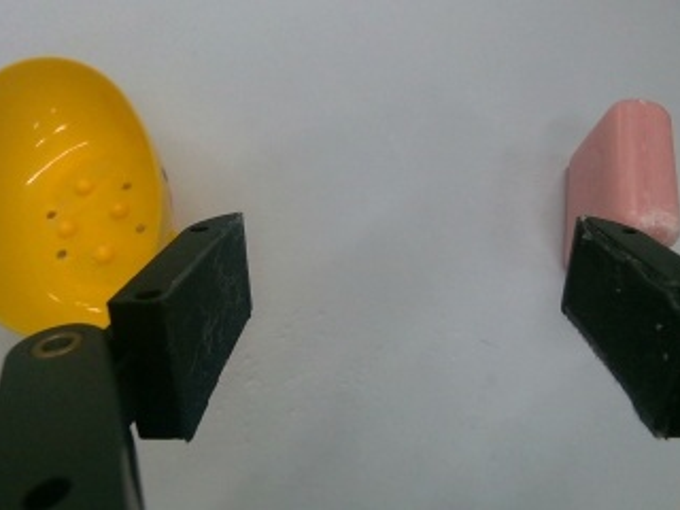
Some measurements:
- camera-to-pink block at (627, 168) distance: 187 mm
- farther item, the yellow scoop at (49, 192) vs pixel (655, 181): the yellow scoop at (49, 192)
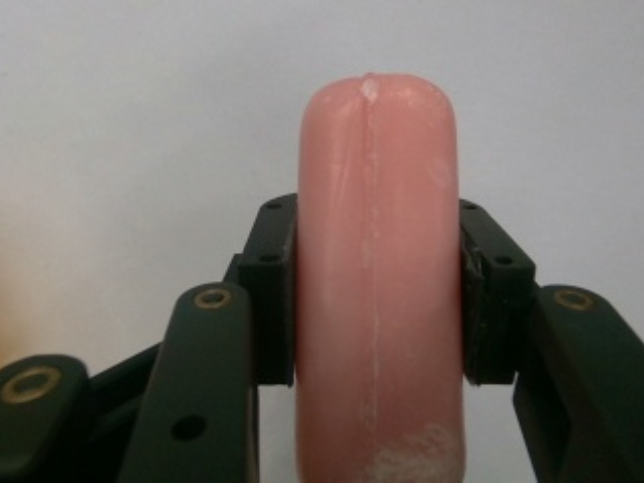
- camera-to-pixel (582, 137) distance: 197 mm
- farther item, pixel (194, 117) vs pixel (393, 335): pixel (194, 117)
